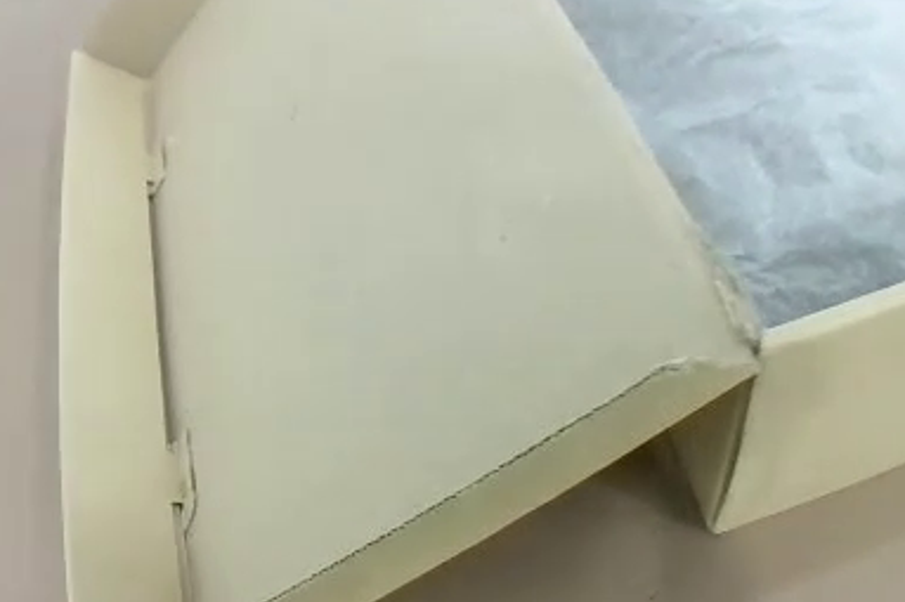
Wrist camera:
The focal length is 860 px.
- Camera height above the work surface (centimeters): 26.7
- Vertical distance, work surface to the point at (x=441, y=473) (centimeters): 8.0
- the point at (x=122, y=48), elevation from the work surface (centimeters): 3.2
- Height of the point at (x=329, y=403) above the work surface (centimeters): 6.1
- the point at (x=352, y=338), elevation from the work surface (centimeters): 6.9
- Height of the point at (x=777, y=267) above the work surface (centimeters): 6.7
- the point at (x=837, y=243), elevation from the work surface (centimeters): 7.2
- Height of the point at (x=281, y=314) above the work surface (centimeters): 5.3
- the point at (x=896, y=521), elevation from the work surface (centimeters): 0.0
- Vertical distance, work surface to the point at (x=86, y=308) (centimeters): 3.4
